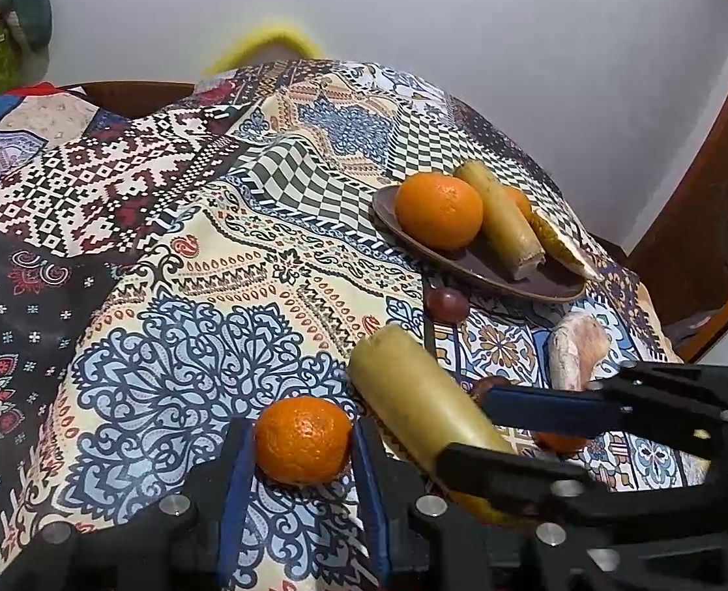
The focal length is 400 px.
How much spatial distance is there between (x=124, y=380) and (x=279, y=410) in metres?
0.062

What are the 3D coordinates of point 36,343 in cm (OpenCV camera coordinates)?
(-16.0, 2.1, 14.8)

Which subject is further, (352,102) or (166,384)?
(352,102)

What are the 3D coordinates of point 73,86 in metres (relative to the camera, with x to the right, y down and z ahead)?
(-0.625, -0.497, 0.638)

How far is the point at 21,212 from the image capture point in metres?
0.188

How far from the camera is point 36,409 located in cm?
12.4

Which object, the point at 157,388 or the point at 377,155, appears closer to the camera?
the point at 157,388

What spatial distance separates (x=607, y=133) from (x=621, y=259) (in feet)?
2.813

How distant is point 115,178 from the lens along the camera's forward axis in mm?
236

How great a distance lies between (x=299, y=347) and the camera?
0.182m

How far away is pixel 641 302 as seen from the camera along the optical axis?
1.362ft

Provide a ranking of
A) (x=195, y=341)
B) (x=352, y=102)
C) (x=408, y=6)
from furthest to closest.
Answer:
(x=408, y=6) → (x=352, y=102) → (x=195, y=341)

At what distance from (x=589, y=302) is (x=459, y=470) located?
0.276 m

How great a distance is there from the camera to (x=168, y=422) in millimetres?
125

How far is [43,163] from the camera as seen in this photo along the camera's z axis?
0.691 ft

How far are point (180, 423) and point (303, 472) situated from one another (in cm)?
5.1

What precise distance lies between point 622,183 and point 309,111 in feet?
6.675

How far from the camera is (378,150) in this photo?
43.1cm

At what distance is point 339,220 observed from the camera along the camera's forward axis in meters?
0.277

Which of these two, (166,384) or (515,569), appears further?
(166,384)

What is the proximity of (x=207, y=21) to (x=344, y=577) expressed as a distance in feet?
4.923

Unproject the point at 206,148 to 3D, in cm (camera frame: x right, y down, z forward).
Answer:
(-12.1, -12.0, 28.7)

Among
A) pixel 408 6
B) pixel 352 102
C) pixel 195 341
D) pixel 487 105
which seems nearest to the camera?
pixel 195 341
